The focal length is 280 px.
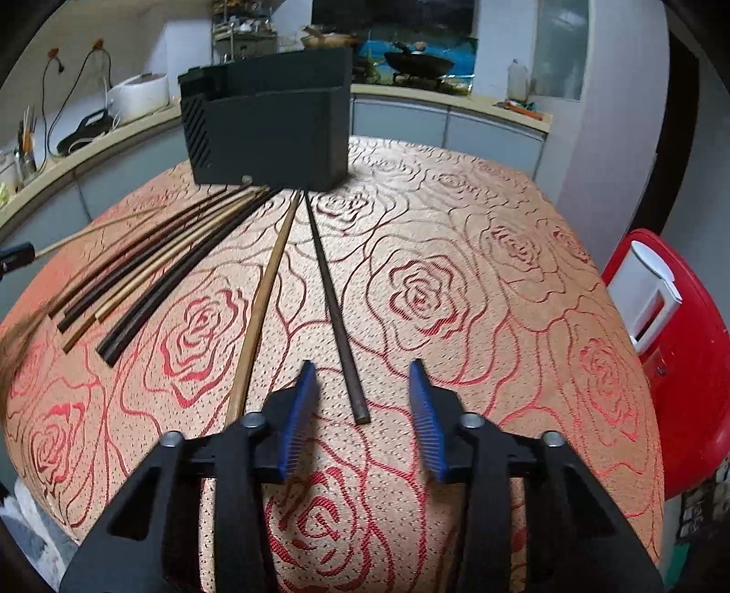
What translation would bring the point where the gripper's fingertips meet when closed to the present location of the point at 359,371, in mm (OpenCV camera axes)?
(-3, -1, 9)

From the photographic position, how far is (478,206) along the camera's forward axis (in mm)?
291

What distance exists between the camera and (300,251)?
20.8 cm

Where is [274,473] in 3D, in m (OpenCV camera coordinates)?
(-0.024, 0.048, 0.064)

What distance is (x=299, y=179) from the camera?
28.1 cm

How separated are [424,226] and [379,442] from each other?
0.626ft

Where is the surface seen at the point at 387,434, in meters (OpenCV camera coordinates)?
(0.011, 0.060, 0.115)

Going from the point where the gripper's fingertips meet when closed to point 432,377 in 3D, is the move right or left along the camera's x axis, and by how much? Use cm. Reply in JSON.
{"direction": "right", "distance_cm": 3.4}

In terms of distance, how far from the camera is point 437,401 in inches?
3.63

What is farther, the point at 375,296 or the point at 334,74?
the point at 334,74

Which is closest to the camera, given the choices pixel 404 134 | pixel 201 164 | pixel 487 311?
pixel 487 311

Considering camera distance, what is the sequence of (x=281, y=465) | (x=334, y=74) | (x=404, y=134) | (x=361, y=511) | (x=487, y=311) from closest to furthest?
(x=281, y=465) < (x=361, y=511) < (x=487, y=311) < (x=334, y=74) < (x=404, y=134)

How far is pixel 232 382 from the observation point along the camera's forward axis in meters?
0.127

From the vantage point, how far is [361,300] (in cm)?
17.3

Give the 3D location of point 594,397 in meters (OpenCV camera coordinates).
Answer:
(0.144, 0.061, 0.123)

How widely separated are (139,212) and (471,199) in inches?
16.59

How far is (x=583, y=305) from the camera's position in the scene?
0.183 meters

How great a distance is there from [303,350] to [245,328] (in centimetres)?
3.8

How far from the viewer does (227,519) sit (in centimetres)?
4.3

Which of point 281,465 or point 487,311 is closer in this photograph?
point 281,465

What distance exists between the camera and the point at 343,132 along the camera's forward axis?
10.90 inches

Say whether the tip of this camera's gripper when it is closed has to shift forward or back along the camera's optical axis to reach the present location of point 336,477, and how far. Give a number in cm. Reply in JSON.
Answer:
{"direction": "back", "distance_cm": 3.0}

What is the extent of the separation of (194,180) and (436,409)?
400 mm

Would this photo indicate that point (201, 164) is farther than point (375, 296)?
Yes

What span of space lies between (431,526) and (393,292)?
13.7 cm

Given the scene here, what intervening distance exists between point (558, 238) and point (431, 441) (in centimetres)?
29.5

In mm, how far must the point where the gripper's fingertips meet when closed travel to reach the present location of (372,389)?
8
